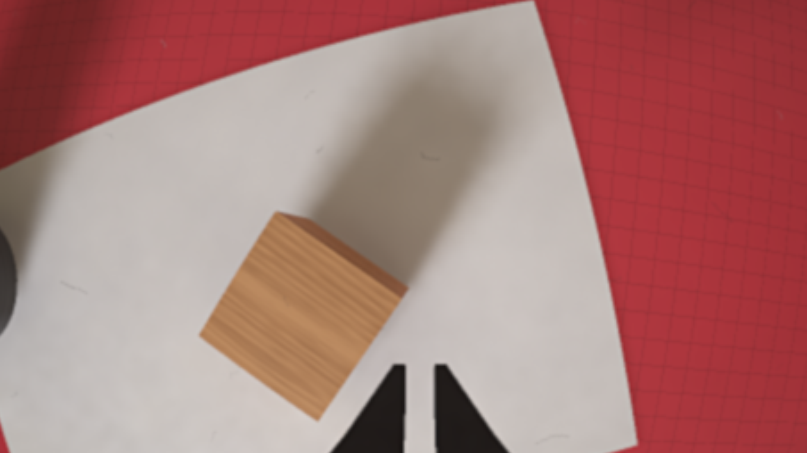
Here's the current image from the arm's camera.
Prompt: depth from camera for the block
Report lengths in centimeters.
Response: About 19.6 cm from the camera.

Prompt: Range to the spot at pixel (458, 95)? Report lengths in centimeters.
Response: About 24.2 cm.

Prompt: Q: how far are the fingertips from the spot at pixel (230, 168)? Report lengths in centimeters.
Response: approx 15.2 cm

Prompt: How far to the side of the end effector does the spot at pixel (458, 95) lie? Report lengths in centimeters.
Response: 1.7 cm right, approximately.

